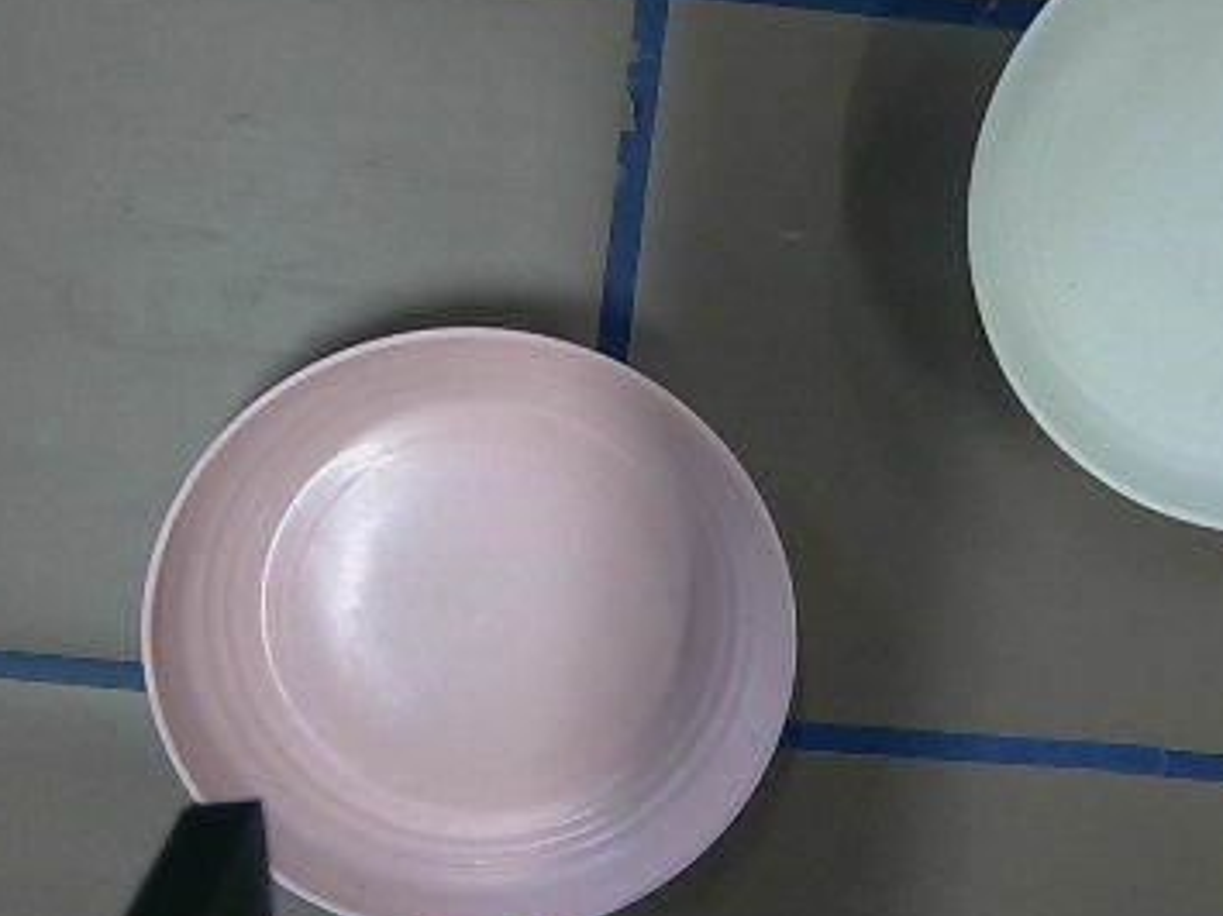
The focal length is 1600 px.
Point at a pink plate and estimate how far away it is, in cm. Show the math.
Location: (470, 614)
Endpoints: (248, 408), (697, 856)
Size in pixels = √((697 − 248)² + (856 − 408)²) = 634 px
True size ≈ 20.3 cm
Distance = focal length × true size ÷ size in pixels = 1600 × 20.3 ÷ 634 = 51.2 cm
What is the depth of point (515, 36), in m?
0.486
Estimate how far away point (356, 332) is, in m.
0.503
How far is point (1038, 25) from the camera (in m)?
0.457
